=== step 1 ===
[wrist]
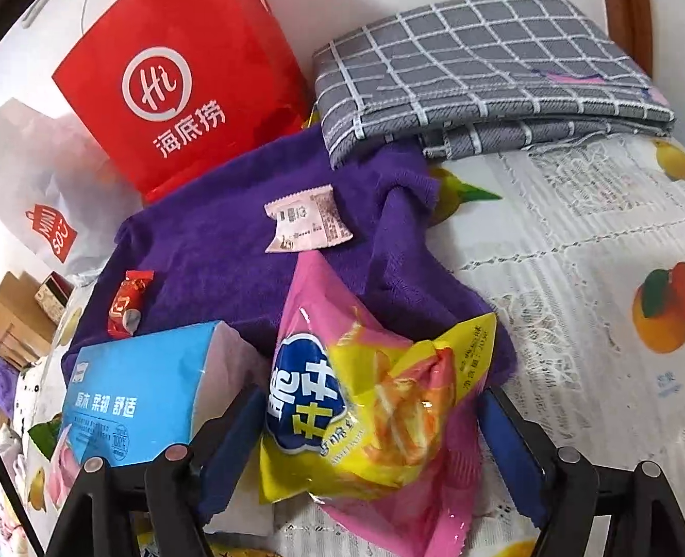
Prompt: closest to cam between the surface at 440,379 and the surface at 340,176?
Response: The surface at 440,379.

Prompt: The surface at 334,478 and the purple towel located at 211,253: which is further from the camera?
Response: The purple towel located at 211,253.

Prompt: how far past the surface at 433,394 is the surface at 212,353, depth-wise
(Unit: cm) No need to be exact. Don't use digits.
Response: Four centimetres.

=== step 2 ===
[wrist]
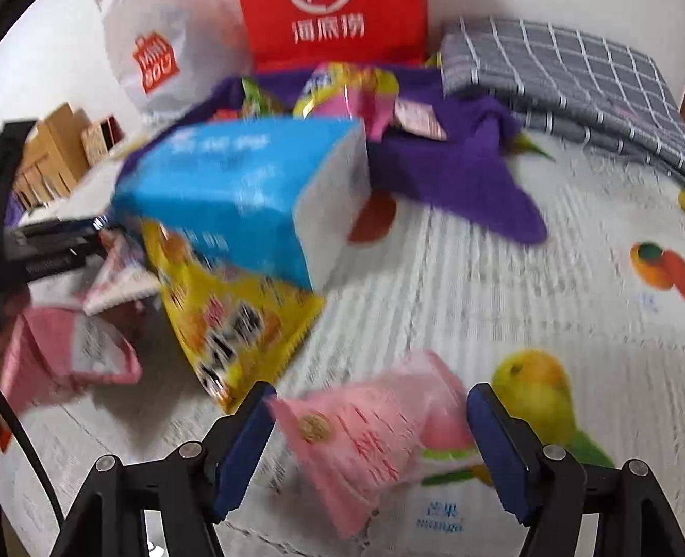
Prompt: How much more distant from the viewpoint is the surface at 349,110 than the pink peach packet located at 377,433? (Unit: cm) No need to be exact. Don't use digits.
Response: Eleven centimetres.

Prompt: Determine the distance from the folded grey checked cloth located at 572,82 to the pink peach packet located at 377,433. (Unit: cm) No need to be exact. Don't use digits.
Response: Thirty-nine centimetres.

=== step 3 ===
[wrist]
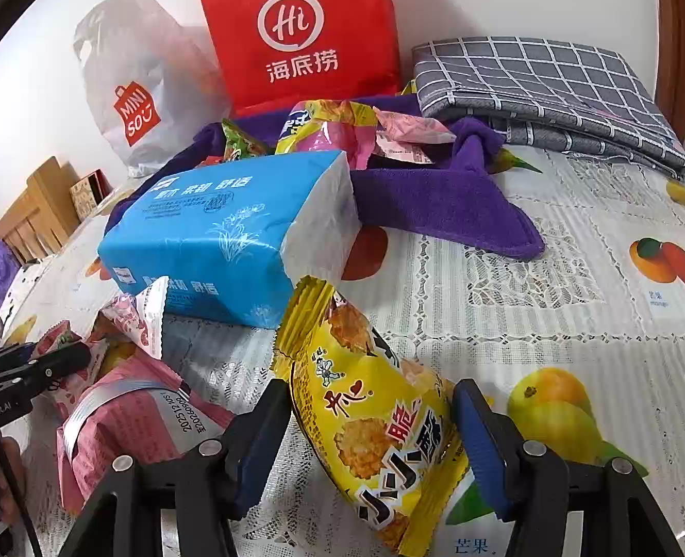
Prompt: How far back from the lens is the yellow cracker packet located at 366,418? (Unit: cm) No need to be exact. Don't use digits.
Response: Nine centimetres.

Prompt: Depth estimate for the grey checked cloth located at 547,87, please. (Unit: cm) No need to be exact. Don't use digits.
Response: Twenty-six centimetres.

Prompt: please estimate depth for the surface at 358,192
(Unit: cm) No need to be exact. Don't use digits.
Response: Nineteen centimetres.

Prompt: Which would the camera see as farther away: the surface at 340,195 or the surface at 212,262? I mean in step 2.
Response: The surface at 340,195.

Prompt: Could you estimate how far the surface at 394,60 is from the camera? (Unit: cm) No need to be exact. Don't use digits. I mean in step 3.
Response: Thirty-one centimetres.

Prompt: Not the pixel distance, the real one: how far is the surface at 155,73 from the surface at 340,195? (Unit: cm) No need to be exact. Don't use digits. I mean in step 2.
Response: Forty-five centimetres.

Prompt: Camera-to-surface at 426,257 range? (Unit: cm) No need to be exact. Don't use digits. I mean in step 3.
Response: Seventeen centimetres.

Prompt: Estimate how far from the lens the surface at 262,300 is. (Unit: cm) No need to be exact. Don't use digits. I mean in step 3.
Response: Fourteen centimetres.

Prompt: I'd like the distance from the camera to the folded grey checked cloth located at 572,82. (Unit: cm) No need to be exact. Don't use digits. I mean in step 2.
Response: Twenty-three centimetres.

